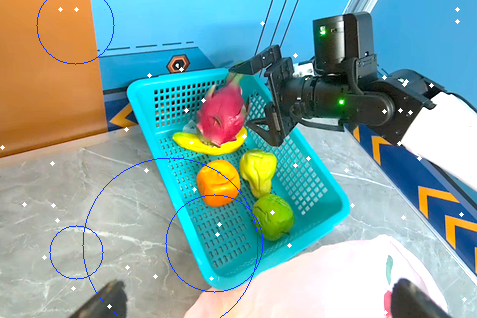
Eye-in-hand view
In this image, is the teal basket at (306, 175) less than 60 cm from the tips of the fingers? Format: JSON {"value": true}
